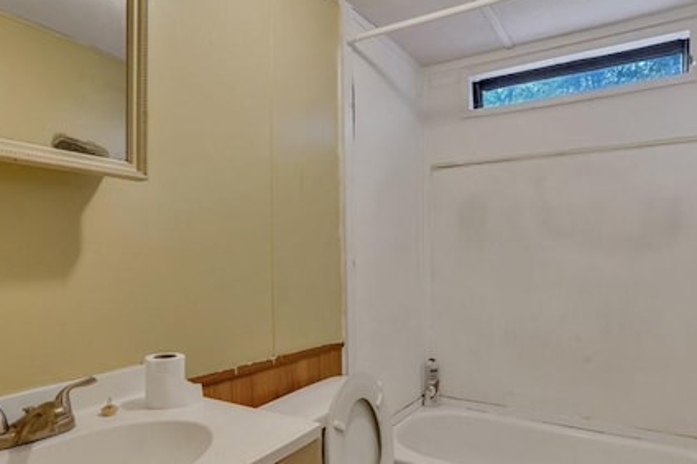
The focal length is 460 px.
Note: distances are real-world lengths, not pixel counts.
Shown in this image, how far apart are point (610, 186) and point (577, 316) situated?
0.65 meters

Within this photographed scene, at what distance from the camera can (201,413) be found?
1.04 m

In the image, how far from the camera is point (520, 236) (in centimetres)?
249

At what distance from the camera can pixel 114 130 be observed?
108 cm

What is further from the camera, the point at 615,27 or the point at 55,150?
the point at 615,27

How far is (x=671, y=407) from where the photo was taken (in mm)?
2131

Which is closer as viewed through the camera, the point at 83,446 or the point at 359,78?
the point at 83,446

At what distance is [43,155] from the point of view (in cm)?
91

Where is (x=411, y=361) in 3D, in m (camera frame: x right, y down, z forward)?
(0.34, 0.71, 2.52)

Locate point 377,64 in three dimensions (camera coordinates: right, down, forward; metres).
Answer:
(0.13, -0.81, 2.30)

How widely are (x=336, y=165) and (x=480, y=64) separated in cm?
119

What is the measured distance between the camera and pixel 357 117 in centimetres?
213

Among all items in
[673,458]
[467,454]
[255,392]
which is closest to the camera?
[255,392]

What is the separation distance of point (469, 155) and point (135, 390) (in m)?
2.09

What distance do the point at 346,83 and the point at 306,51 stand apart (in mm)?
252

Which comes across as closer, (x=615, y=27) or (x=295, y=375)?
(x=295, y=375)

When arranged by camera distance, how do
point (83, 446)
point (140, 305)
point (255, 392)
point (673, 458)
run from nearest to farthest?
point (83, 446) < point (140, 305) < point (255, 392) < point (673, 458)

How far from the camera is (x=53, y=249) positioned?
1.00 meters

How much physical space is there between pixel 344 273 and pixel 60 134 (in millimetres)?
1226

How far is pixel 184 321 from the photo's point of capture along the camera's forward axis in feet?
4.17

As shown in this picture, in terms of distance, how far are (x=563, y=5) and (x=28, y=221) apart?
7.25 feet

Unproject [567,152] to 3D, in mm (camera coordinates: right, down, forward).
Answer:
(1100, -396, 2393)

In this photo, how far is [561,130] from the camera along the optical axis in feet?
7.92
